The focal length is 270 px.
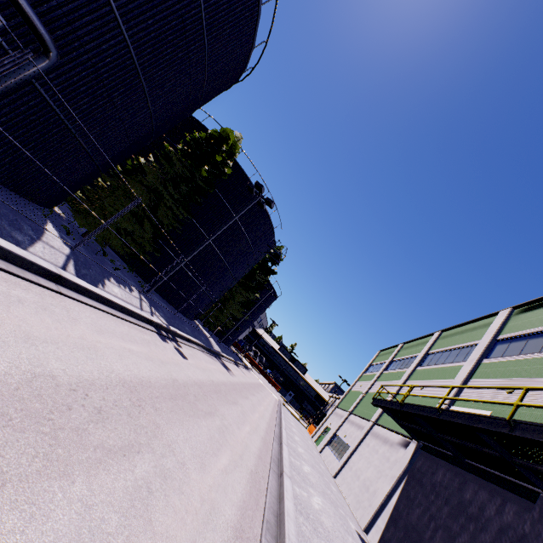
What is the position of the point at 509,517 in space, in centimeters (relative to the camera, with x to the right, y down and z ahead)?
(710, 736, 813)

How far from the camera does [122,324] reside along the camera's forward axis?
838cm

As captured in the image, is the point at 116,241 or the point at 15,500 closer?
the point at 15,500

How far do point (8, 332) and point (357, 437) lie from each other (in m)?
24.5

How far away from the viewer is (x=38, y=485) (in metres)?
2.50

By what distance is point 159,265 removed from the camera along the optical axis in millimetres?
21620

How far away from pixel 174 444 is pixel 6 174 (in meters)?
10.3

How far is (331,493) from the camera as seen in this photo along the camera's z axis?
14.5 meters

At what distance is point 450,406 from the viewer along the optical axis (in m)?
14.8

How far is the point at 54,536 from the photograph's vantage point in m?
2.28

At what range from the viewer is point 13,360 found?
137 inches

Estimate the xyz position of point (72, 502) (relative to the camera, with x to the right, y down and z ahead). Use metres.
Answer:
(-1.93, 2.24, 2.64)

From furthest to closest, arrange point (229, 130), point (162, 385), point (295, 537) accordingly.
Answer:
1. point (229, 130)
2. point (162, 385)
3. point (295, 537)

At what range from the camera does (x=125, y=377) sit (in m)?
5.70

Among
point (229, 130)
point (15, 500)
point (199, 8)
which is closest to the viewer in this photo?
point (15, 500)

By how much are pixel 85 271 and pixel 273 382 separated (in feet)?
220

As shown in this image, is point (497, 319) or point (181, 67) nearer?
point (181, 67)

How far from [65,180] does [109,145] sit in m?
2.32

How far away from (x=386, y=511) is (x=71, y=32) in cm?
2183

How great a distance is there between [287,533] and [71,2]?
1367cm

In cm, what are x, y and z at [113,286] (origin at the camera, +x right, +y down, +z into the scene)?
(-687, 66, 1184)

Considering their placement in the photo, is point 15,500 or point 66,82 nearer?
point 15,500

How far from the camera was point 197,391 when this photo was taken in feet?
30.7
